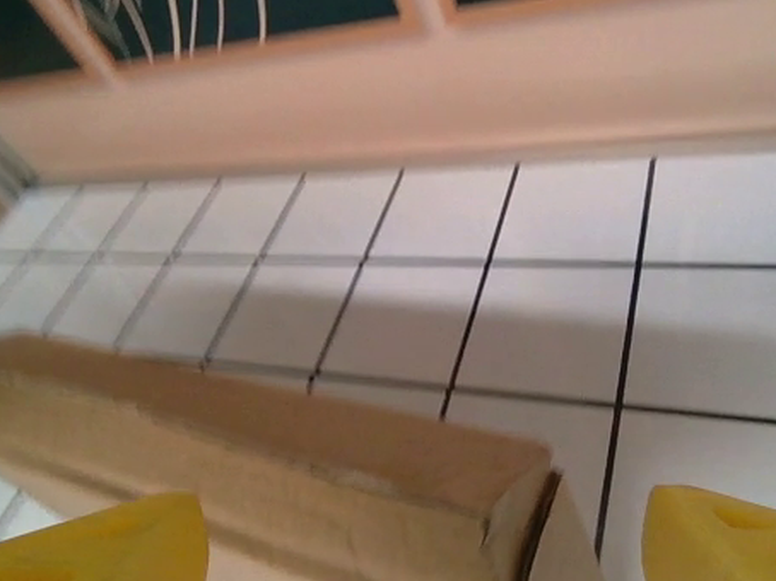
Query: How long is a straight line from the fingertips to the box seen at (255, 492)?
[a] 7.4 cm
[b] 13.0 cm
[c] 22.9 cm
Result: b
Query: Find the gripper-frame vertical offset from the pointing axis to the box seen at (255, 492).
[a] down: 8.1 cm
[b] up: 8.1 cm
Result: a
